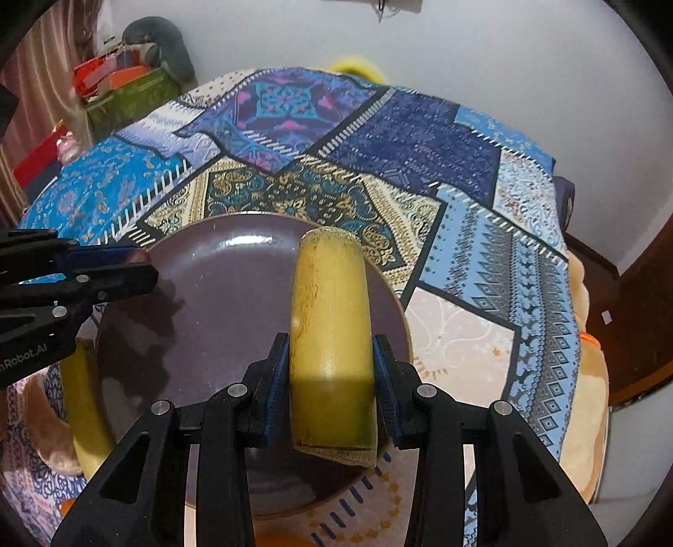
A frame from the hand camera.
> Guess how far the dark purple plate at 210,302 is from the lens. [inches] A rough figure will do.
6 in.
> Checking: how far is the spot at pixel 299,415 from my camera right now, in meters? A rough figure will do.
0.09 m.
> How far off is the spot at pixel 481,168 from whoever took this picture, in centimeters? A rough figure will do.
26 cm.
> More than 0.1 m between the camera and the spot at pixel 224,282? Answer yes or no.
Yes.
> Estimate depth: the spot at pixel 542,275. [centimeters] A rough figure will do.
20 cm.
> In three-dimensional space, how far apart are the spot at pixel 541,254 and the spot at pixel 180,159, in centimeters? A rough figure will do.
40 cm.
